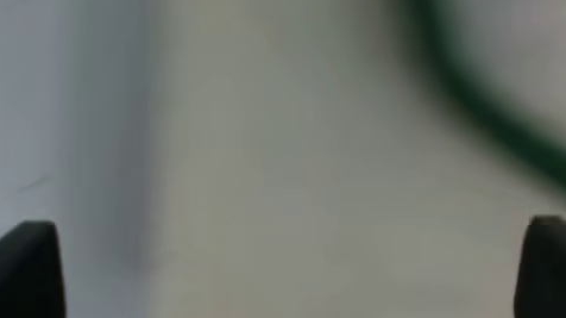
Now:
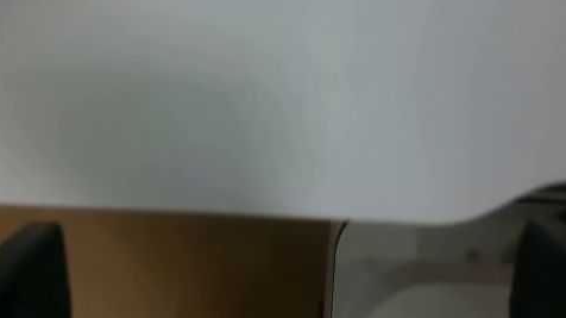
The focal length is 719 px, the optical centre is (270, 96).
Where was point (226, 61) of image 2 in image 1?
out of view
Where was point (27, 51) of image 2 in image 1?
out of view
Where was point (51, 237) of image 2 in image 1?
on the gripper
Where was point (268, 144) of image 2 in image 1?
out of view
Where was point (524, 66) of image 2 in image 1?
out of view
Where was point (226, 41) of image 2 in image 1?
out of view
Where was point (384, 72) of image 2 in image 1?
out of view
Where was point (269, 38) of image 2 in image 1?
out of view
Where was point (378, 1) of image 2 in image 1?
out of view
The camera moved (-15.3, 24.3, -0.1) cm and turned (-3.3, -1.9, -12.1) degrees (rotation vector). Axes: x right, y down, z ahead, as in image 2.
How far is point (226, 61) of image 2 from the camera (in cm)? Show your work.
In image 1: out of view, so can't triangulate
Depth by eye ≈ 30.7 cm
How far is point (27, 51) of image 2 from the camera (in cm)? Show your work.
In image 1: out of view, so can't triangulate
Depth by eye ≈ 30.8 cm
